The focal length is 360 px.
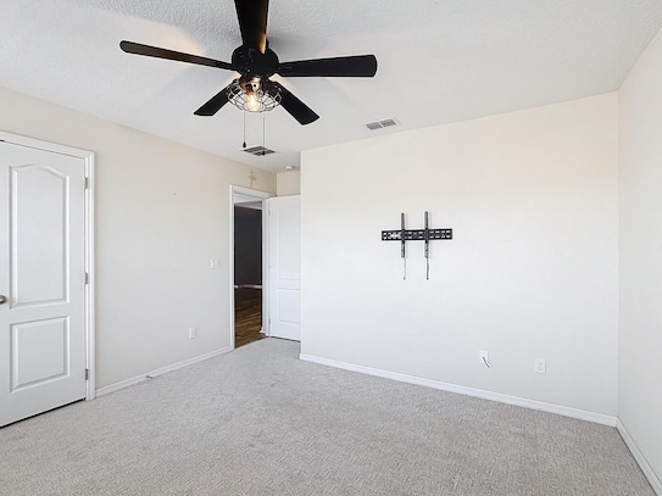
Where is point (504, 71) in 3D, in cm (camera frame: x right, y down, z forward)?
(113, -116, 239)

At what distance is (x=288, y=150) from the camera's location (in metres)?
4.14

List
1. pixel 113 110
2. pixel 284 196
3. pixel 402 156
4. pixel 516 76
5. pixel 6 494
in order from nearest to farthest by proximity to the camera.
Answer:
1. pixel 6 494
2. pixel 516 76
3. pixel 113 110
4. pixel 402 156
5. pixel 284 196

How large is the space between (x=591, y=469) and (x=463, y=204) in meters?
2.05

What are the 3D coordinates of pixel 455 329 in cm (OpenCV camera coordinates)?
(112, 74, 329)

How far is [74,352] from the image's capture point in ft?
9.63

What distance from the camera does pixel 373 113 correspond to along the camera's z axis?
3082 millimetres

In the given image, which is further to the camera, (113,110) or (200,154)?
(200,154)

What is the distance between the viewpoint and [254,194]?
491cm

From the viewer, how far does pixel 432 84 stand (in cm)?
256

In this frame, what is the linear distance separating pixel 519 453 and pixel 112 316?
340cm

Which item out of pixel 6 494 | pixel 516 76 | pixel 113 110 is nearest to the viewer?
pixel 6 494

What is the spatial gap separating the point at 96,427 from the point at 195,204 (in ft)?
7.69

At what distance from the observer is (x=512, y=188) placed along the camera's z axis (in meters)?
3.05

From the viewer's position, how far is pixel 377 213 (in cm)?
370

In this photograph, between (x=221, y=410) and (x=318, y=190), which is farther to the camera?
(x=318, y=190)

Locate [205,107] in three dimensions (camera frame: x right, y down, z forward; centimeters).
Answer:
(-78, -87, 219)

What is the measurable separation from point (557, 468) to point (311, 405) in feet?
5.60

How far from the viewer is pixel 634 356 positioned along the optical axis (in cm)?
234

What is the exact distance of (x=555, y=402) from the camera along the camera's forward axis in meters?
2.89

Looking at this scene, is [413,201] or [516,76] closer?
[516,76]

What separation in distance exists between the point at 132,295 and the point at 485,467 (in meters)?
3.20

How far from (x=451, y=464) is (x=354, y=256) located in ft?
6.92
